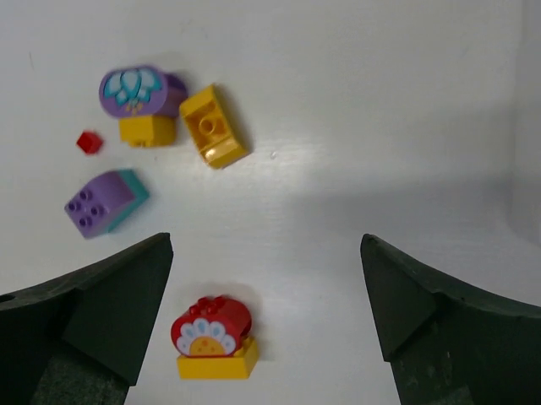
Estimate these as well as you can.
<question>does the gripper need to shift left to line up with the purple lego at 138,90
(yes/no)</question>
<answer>Yes.</answer>
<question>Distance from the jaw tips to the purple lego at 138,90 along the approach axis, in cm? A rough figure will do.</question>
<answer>It's 15 cm.</answer>
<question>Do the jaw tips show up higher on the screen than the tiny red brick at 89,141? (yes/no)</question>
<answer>No.</answer>
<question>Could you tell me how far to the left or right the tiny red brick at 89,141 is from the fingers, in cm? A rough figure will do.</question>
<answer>17 cm left.</answer>
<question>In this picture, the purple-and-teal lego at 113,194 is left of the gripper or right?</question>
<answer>left</answer>
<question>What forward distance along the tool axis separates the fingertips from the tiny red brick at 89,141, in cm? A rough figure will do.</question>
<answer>15 cm or so.</answer>
